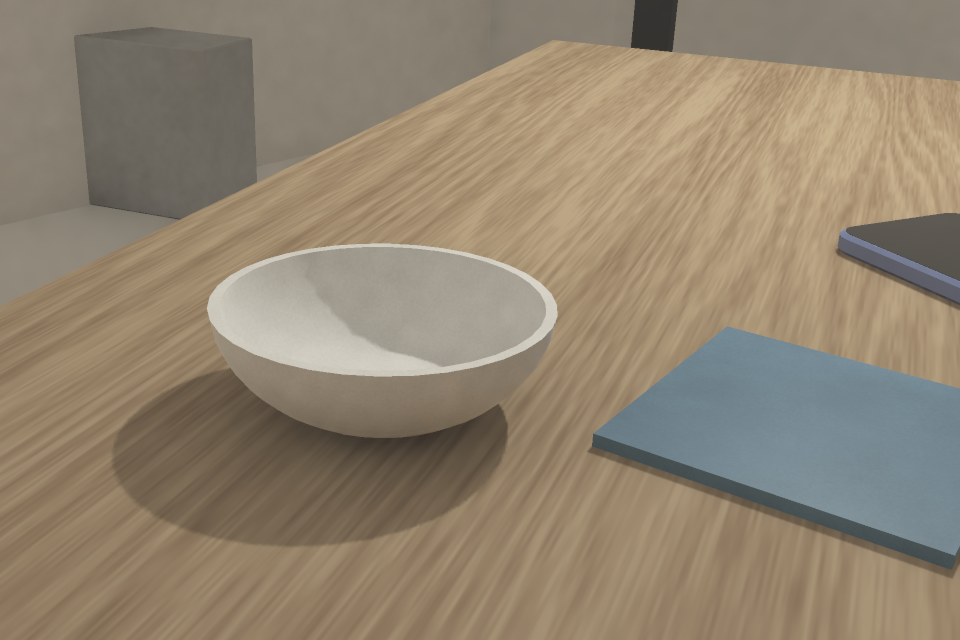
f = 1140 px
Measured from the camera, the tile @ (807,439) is 29.3 cm away.
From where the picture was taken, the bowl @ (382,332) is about 33.6 cm away.
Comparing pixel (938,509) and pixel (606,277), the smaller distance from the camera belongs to pixel (938,509).
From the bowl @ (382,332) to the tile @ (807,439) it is 12.4 cm.
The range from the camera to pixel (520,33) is 391.2 cm.
